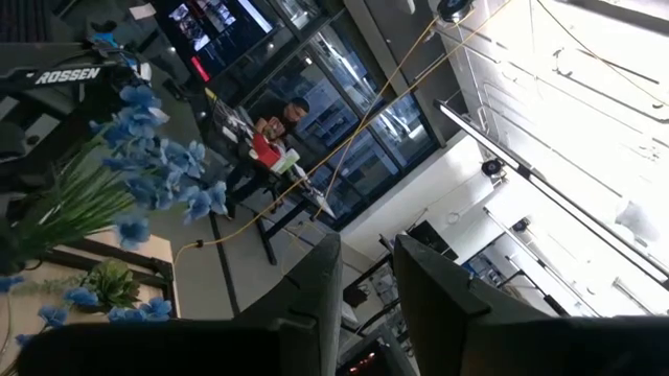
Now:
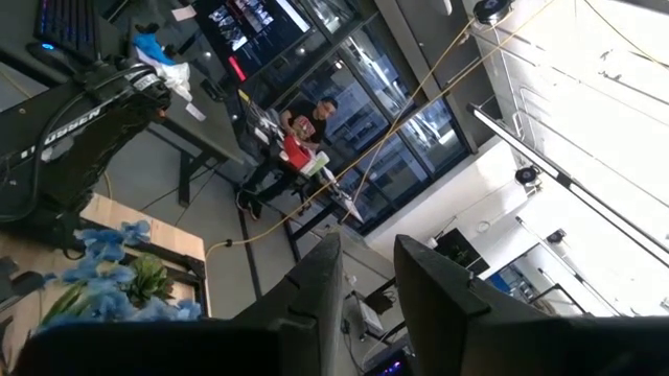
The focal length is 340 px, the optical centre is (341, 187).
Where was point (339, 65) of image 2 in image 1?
[309, 60]
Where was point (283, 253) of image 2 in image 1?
[256, 251]
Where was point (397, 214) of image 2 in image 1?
[370, 209]
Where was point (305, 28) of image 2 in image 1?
[268, 29]
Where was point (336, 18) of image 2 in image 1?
[304, 13]
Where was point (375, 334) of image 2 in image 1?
[350, 327]
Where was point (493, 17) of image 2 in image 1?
[456, 15]
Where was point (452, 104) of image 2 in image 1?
[419, 100]
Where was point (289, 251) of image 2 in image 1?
[262, 249]
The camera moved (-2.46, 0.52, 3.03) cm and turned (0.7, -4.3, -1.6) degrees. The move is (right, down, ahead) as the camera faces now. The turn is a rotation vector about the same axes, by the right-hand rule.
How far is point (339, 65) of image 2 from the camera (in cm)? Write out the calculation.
In image 1: (309, 60)
Lens distortion: small
Corrected for the turn = (309, 60) rotated by (-0.7, 4.3, 1.6) degrees = (338, 65)
Disparity in x = 338 - 339 = -1 px, too small to triangulate
Depth ≈ 359.0 cm
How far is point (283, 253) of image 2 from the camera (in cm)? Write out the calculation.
In image 1: (256, 251)
Lens distortion: small
Corrected for the turn = (256, 251) rotated by (-0.7, 4.3, 1.6) degrees = (281, 252)
Disparity in x = 281 - 283 = -2 px, too small to triangulate
Depth ≈ 328.3 cm
